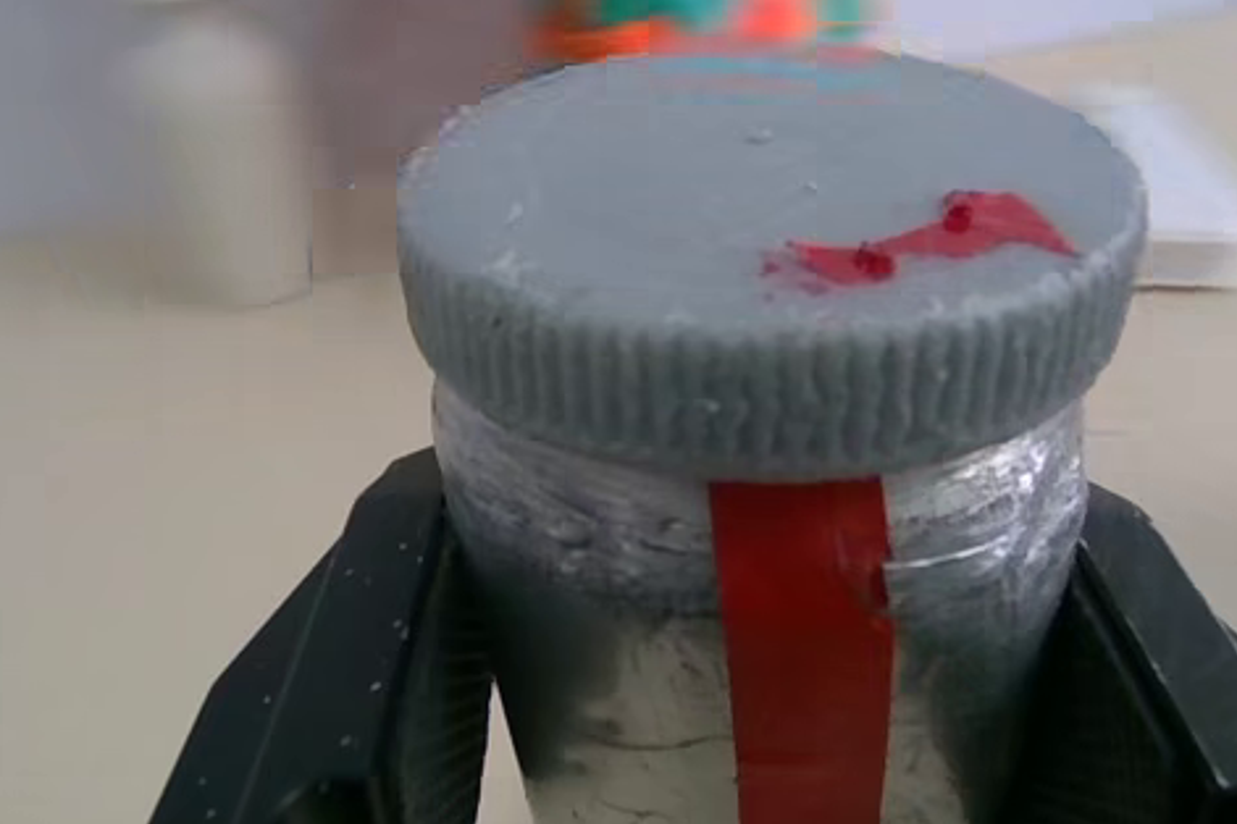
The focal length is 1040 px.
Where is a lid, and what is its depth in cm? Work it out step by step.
Location: (820, 261)
Endpoints: (403, 265), (1135, 265)
Size in the image = 1135 - 403 = 732 px
True size: about 4.2 cm
Depth = focal length * true size / size in the image = 1040 * 4.2 / 732 = 6.0 cm
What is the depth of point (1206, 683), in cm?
6.1
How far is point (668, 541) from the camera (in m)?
0.06
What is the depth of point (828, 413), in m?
0.05
